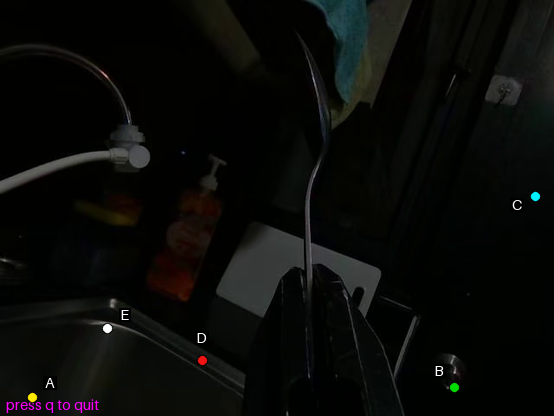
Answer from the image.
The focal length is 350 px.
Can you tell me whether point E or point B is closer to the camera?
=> point E
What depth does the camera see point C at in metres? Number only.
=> 0.659
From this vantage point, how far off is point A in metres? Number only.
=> 0.441
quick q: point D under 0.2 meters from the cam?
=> no
